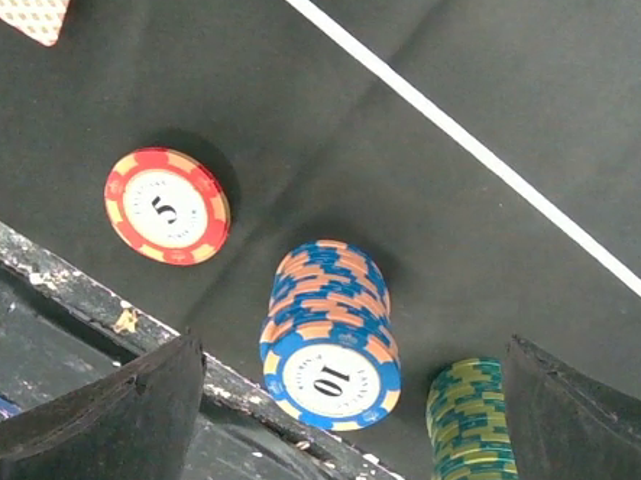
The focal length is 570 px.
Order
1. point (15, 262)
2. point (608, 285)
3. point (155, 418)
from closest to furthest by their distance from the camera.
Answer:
1. point (155, 418)
2. point (608, 285)
3. point (15, 262)

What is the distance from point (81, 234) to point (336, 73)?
0.112 m

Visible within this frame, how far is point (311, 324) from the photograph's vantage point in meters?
0.155

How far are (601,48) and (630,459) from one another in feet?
0.393

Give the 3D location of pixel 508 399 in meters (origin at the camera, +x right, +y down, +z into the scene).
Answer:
(0.047, 0.040, 0.136)

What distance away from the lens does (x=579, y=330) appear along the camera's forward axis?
197 millimetres

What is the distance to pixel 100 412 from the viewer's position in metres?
0.092

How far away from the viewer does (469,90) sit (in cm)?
16.5

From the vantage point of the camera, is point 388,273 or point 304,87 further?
point 388,273

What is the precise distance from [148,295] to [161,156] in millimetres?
66

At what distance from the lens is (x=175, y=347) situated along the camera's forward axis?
13.2cm

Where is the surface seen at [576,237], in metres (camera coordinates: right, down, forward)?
(0.084, -0.001, 0.181)

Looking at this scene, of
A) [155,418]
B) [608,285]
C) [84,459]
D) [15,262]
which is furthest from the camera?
[15,262]

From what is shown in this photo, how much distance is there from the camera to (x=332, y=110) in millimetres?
175

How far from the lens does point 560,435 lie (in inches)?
3.94

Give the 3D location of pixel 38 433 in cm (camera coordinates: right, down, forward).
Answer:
(-4.1, 2.8, 8.3)

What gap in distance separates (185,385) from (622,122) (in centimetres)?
14.1

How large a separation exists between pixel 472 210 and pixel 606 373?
86mm

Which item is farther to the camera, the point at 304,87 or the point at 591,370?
the point at 591,370

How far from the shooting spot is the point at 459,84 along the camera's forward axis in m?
0.165

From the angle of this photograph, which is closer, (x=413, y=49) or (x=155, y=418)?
(x=155, y=418)

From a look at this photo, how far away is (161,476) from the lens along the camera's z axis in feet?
0.385

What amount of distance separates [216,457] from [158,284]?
102 millimetres
